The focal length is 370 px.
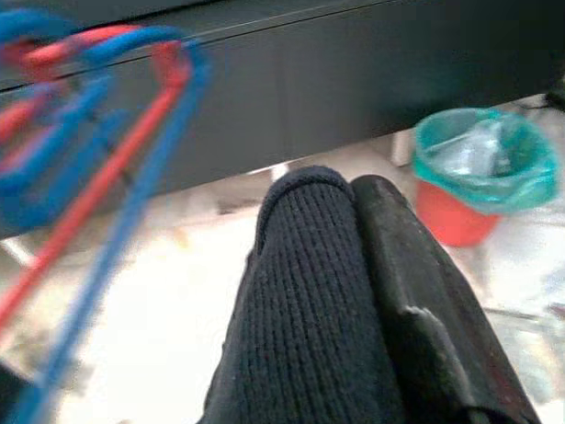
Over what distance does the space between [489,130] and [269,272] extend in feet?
3.063

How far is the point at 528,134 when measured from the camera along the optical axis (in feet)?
2.666

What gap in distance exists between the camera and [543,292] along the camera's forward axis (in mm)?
850

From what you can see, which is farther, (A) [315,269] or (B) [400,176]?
(B) [400,176]

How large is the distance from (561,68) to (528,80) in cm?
8.7

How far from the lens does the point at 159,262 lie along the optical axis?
1.037 m

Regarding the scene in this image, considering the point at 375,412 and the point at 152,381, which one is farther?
the point at 152,381

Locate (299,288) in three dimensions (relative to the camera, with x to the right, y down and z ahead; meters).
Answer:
(0.003, 0.012, 0.060)

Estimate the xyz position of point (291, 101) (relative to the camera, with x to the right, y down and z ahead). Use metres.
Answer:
(0.020, -0.240, 0.811)

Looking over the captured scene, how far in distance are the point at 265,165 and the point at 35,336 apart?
2.314 feet

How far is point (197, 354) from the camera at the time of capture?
33.30 inches

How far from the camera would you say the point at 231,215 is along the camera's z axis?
1.132 meters

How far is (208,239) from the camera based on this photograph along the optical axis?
1075 millimetres

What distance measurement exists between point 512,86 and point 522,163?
24.7 centimetres

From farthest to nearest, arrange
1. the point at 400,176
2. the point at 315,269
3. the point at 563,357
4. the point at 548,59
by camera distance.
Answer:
the point at 400,176
the point at 548,59
the point at 563,357
the point at 315,269

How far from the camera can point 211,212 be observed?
114.8cm

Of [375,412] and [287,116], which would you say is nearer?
[375,412]

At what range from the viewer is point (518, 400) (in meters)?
0.069

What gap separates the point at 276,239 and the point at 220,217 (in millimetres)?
1079

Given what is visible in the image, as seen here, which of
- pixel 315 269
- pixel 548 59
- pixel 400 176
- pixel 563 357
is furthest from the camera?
pixel 400 176

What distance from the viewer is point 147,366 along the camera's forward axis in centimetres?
84.1

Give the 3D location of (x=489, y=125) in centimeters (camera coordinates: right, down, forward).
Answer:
(47.4, -19.8, 85.0)

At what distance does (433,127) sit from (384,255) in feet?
2.998
